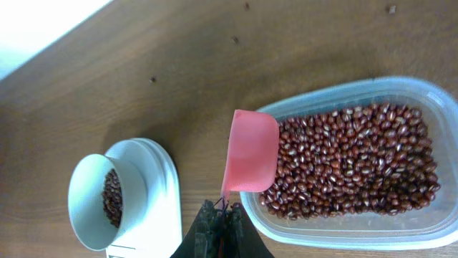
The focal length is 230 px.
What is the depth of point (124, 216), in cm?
26.7
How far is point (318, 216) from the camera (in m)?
0.210
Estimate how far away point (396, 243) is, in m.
0.152
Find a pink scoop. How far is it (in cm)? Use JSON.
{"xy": [253, 137], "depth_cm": 11.3}
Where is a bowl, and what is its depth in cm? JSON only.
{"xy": [96, 232], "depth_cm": 31.4}
